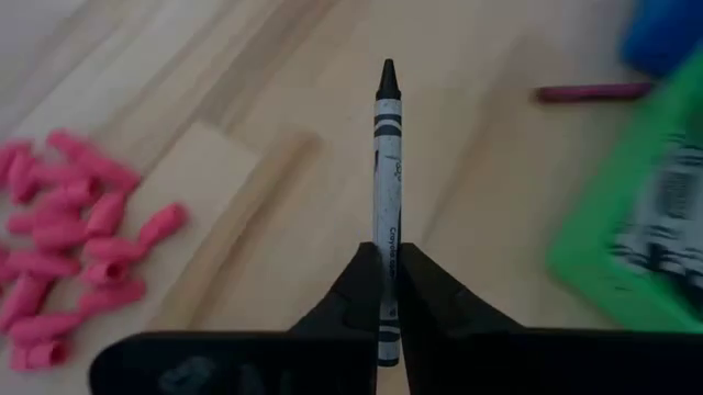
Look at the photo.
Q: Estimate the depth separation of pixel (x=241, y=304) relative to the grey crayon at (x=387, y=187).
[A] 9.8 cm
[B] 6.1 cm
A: [B]
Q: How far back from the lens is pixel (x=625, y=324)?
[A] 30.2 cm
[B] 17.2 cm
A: [B]
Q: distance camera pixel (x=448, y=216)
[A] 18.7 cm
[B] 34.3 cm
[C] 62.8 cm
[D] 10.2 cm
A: [A]
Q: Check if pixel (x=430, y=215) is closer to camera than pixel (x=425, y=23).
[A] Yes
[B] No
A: [A]
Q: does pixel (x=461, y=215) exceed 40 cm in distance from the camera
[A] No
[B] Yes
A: [A]
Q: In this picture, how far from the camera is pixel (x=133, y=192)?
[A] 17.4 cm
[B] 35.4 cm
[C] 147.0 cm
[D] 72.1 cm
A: [A]
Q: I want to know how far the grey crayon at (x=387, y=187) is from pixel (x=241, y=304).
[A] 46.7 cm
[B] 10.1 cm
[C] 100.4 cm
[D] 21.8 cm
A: [B]
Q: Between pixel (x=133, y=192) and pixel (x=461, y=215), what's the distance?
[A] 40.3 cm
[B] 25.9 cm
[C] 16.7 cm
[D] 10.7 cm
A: [C]
